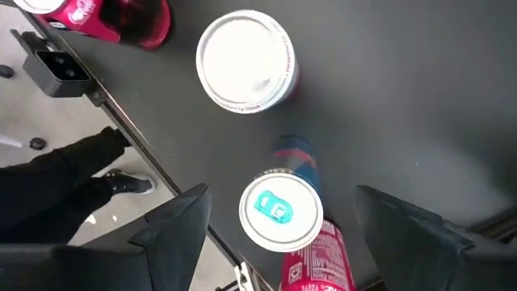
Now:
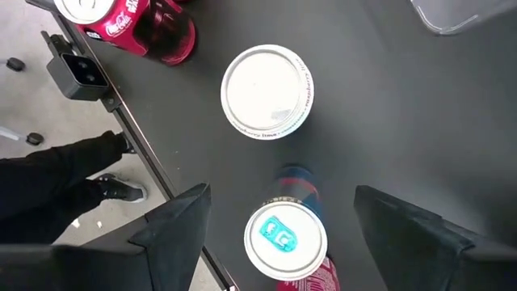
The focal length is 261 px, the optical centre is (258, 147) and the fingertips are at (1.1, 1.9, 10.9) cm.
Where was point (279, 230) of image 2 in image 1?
[273, 203]
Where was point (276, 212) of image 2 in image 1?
[269, 186]
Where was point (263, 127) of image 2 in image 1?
[245, 100]
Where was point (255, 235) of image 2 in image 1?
[250, 210]
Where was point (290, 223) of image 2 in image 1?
[283, 195]
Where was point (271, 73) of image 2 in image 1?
[247, 40]
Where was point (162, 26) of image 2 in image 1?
[130, 6]
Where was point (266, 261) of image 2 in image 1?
[264, 234]
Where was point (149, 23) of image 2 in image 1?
[115, 4]
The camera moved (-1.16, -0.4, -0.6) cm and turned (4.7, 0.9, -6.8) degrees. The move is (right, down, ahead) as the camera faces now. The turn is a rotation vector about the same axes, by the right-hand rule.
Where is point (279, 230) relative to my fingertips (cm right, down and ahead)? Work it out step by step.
Match in image 1: (273, 203)
Lens distortion: small
With the camera's turn undone = (273, 203) rotated by (-4.7, -0.9, 6.8) degrees = (261, 227)
Disparity in x = 261 - 279 = -18 px
Pixels from centre = 261 - 258 = 3 px
Depth = (focal length · move right - pixels from centre · move ahead) / disparity = (261 · (-1.16) - 3 · (-0.6)) / (-18) = (-302.76 - (-1.8)) / (-18) = -300.96 / (-18) = 16.7 cm
Right of the camera = (x - centre x) · depth / focal length = (279 - 258) · 16.7 / 261 = 1.3 cm
Down from the camera = (y - centre y) · depth / focal length = (230 - 147) · 16.7 / 261 = 5.3 cm
Offset = (right, down, depth) - fingertips = (1.3, 5.3, 16.7) - (1.1, 1.9, 10.9) = (0.2, 3.4, 5.8) cm
If I closed now, would that point be between the fingertips? no
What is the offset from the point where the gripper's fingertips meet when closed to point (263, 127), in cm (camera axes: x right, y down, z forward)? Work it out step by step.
Match in image 1: (245, 100)
Lens distortion: small
With the camera's turn undone = (245, 100) rotated by (-4.7, -0.9, 6.8) degrees = (245, 120)
Disparity in x = 245 - 263 = -18 px
Pixels from centre = 245 - 258 = -13 px
Depth = (focal length · move right - pixels from centre · move ahead) / disparity = (261 · (-1.16) - (-13) · (-0.6)) / (-18) = (-302.76 - 7.8) / (-18) = -310.56 / (-18) = 17.3 cm
Right of the camera = (x - centre x) · depth / focal length = (263 - 258) · 17.3 / 261 = 0.3 cm
Down from the camera = (y - centre y) · depth / focal length = (127 - 147) · 17.3 / 261 = -1.3 cm
Offset = (right, down, depth) - fingertips = (0.3, -1.3, 17.3) - (1.1, 1.9, 10.9) = (-0.8, -3.2, 6.4) cm
If I closed now, would that point be between the fingertips? no
